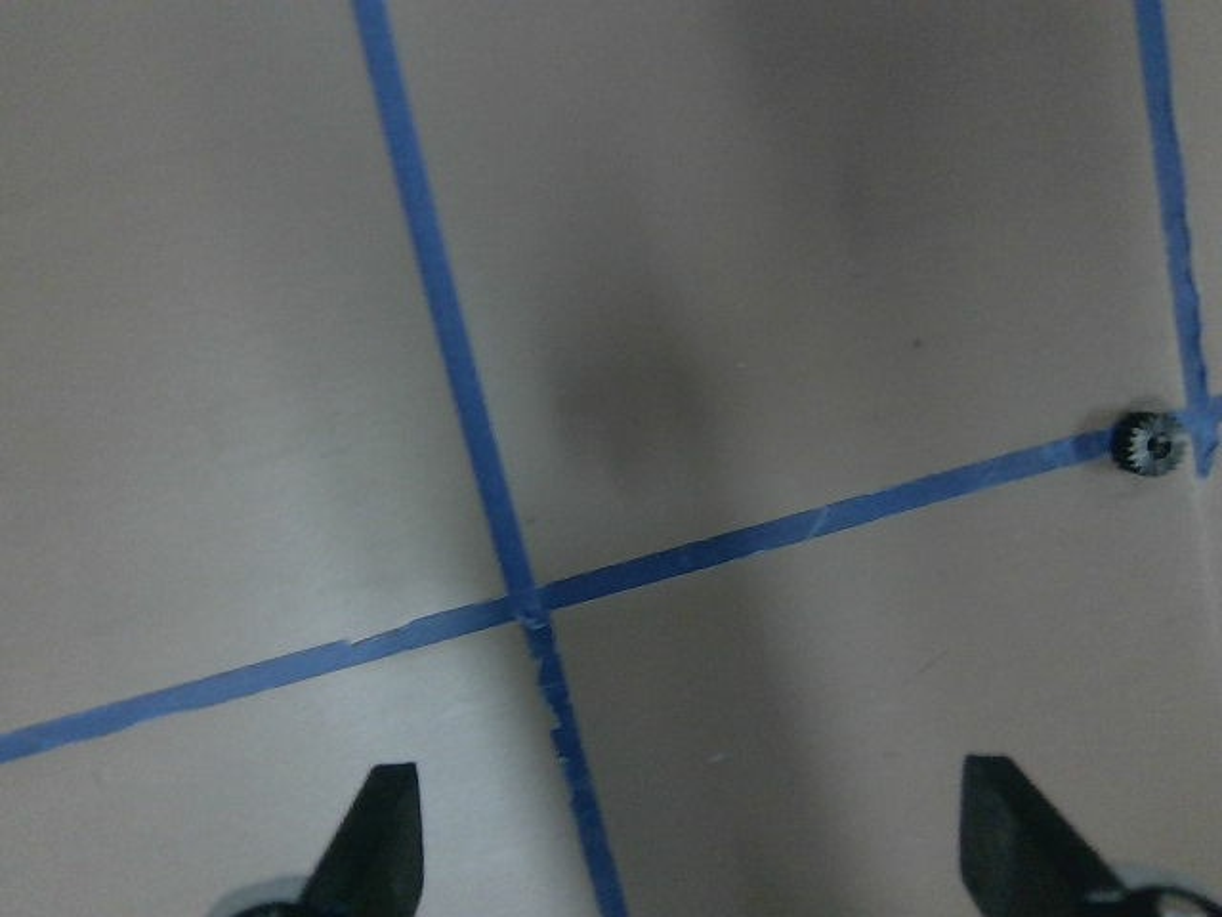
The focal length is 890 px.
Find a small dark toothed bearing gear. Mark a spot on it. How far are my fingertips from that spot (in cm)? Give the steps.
Where the fingertips would meet: at (684, 779), depth ≈ 16.0 cm
Small dark toothed bearing gear: at (1148, 440), depth ≈ 29.8 cm
Forward = object depth - fingertip depth = 29.8 - 16.0 = 13.8 cm
Right of the fingertips ≈ 16.7 cm
Down from the fingertips ≈ -6.5 cm
Distance = sqrt(forward^2 + right^2 + down^2) = sqrt(13.8^2 + 16.7^2 + (-6.5)^2) = 22.6 cm
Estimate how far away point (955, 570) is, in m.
0.303
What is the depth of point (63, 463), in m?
0.286
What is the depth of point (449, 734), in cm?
30.3
